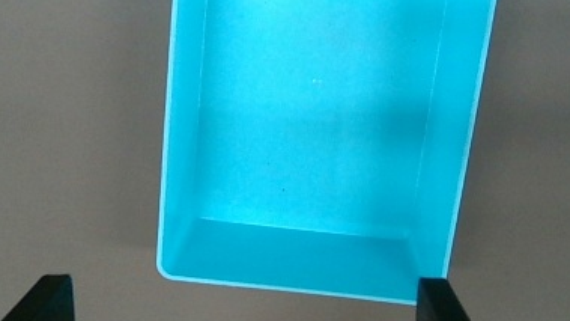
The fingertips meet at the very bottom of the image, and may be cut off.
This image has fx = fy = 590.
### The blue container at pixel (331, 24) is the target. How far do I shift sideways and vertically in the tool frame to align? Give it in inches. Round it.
right: 2 inches, up: 4 inches

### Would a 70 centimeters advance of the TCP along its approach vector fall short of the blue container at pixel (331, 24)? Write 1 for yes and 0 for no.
0

